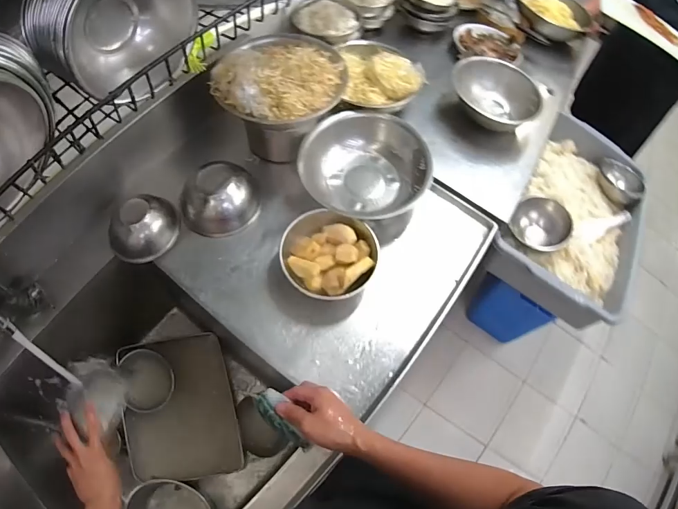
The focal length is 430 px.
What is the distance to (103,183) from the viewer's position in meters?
0.82

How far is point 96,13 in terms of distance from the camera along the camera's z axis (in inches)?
13.52

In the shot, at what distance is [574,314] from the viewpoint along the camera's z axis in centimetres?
92.5

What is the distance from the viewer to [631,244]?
102.8cm

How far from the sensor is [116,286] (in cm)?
87.8

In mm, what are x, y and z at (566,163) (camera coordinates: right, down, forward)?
(708, -260, 1156)

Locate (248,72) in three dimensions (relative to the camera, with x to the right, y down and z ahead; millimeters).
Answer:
(-159, -328, 705)

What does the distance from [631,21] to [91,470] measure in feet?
5.37

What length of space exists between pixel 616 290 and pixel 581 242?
169 mm

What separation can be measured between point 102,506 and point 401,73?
98.5 centimetres

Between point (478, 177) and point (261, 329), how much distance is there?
22.57 inches

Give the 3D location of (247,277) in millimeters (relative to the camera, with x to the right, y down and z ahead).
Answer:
(-171, 44, 783)

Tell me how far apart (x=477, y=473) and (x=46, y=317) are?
781 mm

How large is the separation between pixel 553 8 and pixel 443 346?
1.32 metres

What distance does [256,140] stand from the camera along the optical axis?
2.930 ft

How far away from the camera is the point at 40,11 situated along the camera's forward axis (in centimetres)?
28.4

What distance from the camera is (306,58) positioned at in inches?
30.21

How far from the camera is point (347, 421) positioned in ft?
1.77
